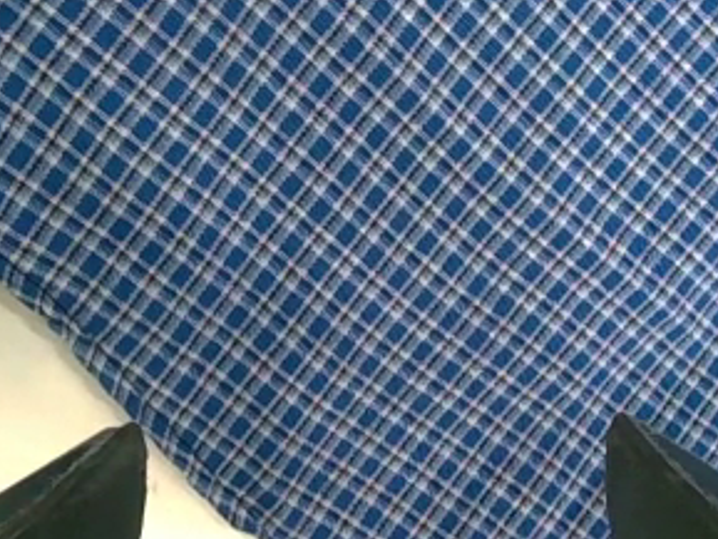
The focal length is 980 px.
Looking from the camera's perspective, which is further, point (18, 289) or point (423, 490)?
point (423, 490)

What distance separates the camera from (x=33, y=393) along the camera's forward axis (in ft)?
0.632

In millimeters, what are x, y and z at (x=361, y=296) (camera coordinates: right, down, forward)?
(1, 6, 197)

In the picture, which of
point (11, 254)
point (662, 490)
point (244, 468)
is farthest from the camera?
point (244, 468)

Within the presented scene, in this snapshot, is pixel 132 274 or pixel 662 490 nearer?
pixel 662 490

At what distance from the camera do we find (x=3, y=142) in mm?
176

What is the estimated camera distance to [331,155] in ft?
0.622

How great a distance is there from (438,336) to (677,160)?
0.201 feet

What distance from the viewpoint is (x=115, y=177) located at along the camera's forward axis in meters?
0.182

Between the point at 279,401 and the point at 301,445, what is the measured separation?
0.037 ft

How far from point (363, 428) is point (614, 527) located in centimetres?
7.4

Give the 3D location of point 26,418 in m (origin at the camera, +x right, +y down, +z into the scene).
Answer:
(-0.066, 0.030, 0.194)

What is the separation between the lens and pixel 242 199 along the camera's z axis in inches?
7.43

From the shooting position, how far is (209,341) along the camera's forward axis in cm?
19.4

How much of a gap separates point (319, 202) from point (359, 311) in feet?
0.078

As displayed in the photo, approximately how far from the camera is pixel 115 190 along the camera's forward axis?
0.183 m

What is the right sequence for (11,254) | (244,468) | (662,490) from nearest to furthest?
1. (662,490)
2. (11,254)
3. (244,468)

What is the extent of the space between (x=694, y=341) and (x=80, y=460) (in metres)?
0.142

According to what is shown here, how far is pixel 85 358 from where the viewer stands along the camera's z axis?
0.623ft

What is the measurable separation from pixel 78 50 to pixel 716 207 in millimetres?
131

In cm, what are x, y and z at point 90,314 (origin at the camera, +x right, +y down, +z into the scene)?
(-5.1, 0.9, 18.8)

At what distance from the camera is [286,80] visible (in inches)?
7.28

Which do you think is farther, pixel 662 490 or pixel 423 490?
pixel 423 490
